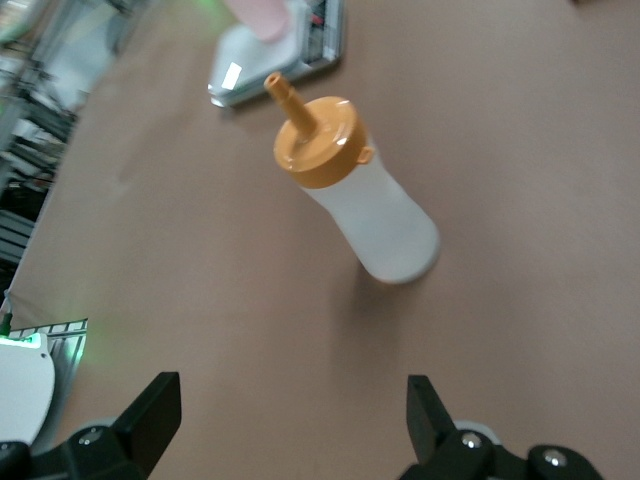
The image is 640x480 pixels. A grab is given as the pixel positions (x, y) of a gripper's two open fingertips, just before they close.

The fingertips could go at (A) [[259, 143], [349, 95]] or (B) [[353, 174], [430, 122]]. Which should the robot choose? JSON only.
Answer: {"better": "A", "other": "finger_hits_object"}

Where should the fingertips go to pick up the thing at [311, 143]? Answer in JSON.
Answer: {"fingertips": [[268, 152], [344, 93]]}

